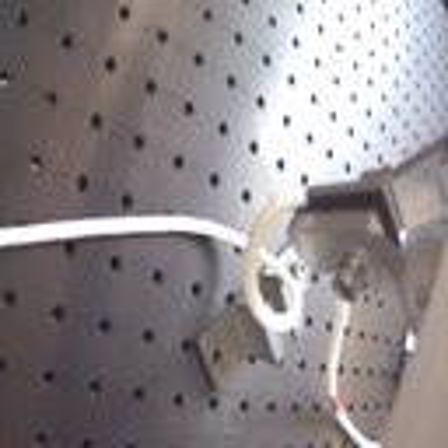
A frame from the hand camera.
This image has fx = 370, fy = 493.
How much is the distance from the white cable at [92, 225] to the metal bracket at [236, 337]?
9.9 cm
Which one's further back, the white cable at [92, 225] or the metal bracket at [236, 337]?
the metal bracket
